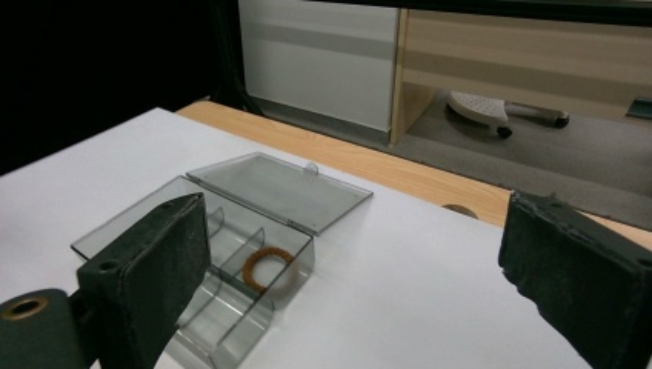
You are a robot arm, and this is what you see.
Depth ordering question: the spot at (603,191) in front of the spot at (180,282) relative to the camera? Reply YES or NO. Answer: NO
Does the spot at (595,142) lie farther from the camera than the spot at (203,180)? Reply YES or NO. Answer: YES
depth of the spot at (277,242)
I need it in m. A rough figure will do. Answer in a sentence. Answer: It's about 0.32 m away.
How distant is the spot at (180,282) from the spot at (85,228)? I need it in m. A rough figure will do. Tell me briefly. Answer: Straight line: 0.38 m.
What is the distance between the spot at (603,191) and the spot at (503,183), measured point to point? I need it in m. A rough figure will do. Tell me briefly. Answer: Somewhere around 0.38 m.
Assess if the spot at (85,228) is at a larger distance from the camera than the spot at (503,183). Reply YES or NO. Answer: NO
How far apart, point to point, are the spot at (203,180) and the spot at (277,242)? I need it in m. A rough figure will do. Answer in a sentence. Answer: I'd say 0.11 m.
